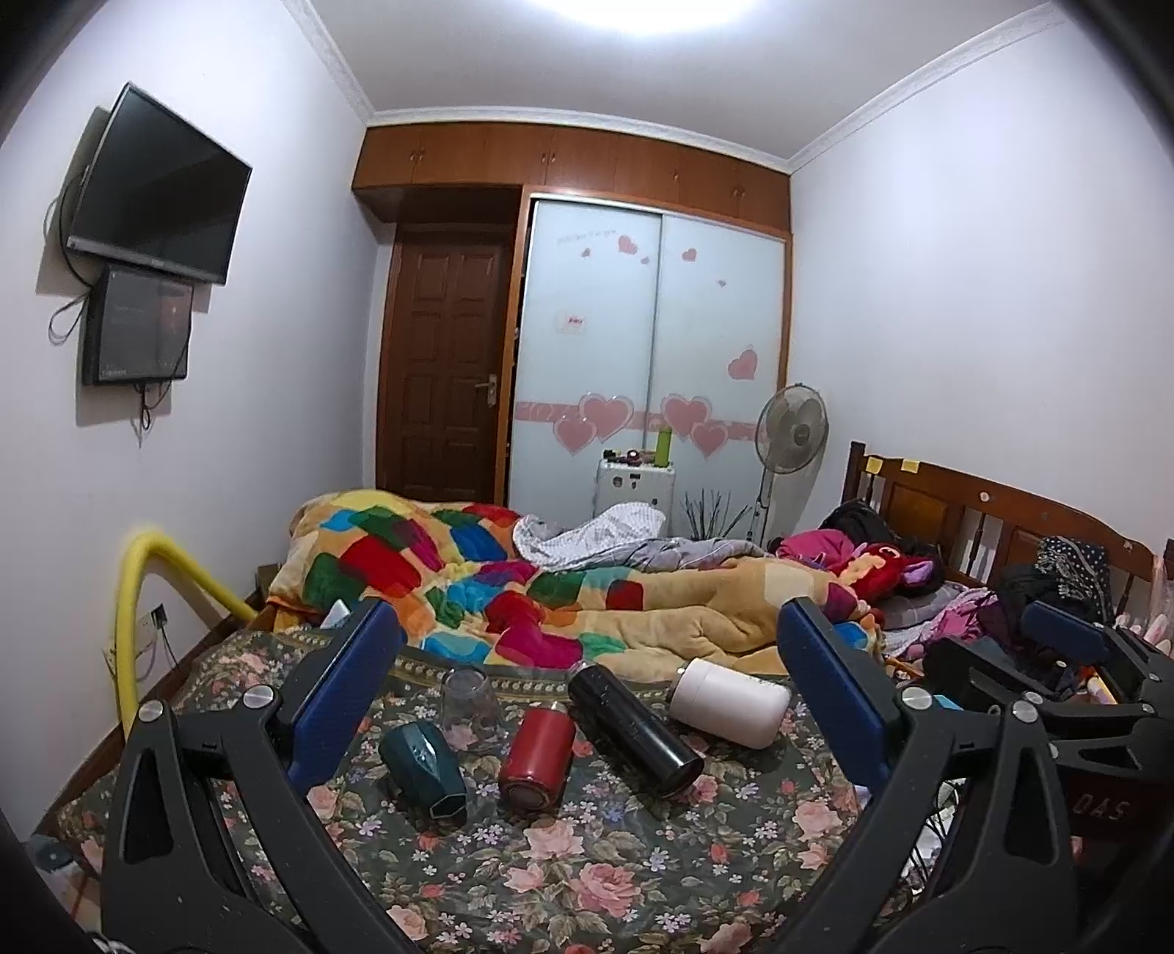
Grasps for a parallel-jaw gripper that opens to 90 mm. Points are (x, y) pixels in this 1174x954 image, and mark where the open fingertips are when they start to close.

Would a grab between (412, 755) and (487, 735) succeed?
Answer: No

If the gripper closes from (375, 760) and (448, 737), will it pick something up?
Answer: Yes

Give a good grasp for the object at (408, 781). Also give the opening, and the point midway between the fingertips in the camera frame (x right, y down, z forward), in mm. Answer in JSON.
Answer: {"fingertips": [[384, 775], [456, 743]], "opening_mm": 90, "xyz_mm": [-169, 291, 368]}

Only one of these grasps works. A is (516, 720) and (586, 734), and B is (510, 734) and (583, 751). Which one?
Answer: B

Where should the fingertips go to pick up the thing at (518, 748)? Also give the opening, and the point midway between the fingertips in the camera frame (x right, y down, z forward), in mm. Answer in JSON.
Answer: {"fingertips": [[503, 753], [577, 767]], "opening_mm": 80, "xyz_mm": [-51, 303, 404]}

